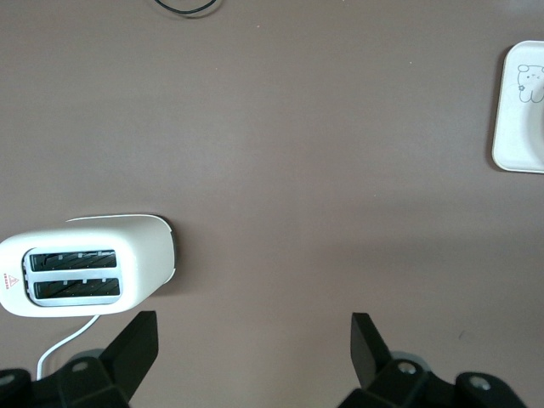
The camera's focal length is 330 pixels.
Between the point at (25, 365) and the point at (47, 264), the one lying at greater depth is the point at (25, 365).
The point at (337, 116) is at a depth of 23.1 inches.
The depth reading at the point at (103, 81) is 23.4 inches.
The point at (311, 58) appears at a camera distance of 22.8 inches.
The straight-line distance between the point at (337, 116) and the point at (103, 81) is 16.9 inches.
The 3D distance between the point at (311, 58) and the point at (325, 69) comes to 1.3 inches.
